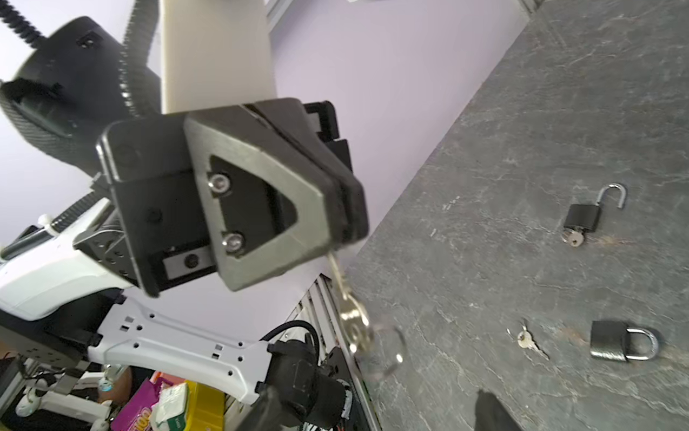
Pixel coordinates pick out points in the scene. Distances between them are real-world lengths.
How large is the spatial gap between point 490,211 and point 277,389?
0.37 m

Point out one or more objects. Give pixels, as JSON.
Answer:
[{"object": "small silver key", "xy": [352, 303]}]

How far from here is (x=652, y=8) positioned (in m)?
0.46

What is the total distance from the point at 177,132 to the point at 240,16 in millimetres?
49

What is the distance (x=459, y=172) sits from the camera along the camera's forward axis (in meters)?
0.63

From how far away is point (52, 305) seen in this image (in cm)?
36.7

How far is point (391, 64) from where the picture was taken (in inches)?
28.01

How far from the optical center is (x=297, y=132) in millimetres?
124

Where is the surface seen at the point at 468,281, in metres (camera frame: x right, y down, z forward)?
(0.172, 0.084, 0.487)

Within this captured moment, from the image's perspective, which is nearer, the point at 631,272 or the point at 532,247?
the point at 631,272

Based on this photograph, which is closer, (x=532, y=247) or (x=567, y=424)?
(x=567, y=424)

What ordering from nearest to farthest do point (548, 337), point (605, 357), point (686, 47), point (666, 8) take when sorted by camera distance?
point (605, 357) → point (548, 337) → point (686, 47) → point (666, 8)

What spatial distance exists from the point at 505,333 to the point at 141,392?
828 millimetres

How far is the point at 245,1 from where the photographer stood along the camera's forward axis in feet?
0.47

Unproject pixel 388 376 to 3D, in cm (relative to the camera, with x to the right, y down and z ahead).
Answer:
(6.6, 21.3, 52.0)

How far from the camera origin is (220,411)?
0.86m

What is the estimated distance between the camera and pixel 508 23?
2.427ft

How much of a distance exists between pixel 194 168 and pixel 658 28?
23.51 inches
